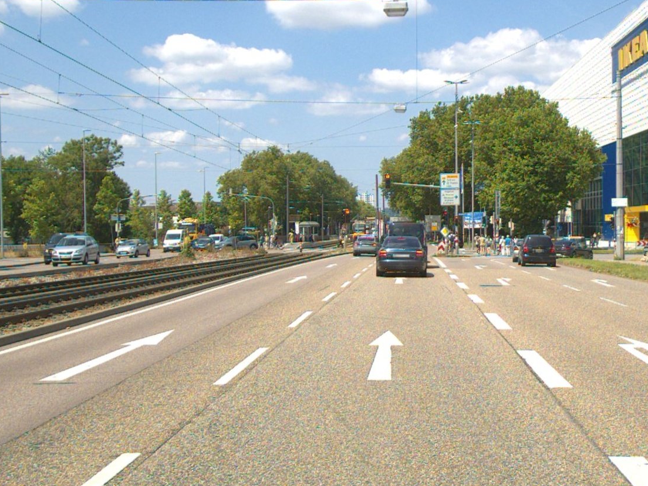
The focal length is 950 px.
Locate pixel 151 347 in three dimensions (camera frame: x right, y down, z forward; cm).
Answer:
(-230, 134, 1310)

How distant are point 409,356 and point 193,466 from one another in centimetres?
561

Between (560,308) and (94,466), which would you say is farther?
(560,308)

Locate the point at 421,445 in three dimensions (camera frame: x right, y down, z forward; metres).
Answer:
(0.71, 1.41, 6.87)

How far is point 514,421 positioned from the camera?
7664mm

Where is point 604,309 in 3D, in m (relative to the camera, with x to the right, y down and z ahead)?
(5.82, 1.32, 19.21)

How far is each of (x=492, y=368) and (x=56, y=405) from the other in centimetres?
466

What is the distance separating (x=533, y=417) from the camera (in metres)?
7.76

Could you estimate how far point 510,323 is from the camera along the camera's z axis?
15.9 metres

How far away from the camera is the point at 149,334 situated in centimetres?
1472

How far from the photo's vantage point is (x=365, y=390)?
9326mm

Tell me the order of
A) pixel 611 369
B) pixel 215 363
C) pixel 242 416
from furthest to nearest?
1. pixel 215 363
2. pixel 611 369
3. pixel 242 416

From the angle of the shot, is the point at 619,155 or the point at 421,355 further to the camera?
the point at 619,155

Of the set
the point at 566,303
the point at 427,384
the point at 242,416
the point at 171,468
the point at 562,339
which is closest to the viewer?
the point at 171,468

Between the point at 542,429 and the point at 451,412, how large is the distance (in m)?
0.97

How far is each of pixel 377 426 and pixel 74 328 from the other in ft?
30.6

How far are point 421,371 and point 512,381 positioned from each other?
111 cm

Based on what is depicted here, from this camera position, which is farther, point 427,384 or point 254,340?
point 254,340

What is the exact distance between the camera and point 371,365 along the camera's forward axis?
431 inches

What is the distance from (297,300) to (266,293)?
103 inches

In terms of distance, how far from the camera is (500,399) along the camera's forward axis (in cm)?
865

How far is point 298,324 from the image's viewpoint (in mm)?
16022

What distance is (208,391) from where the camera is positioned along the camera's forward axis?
9.36m
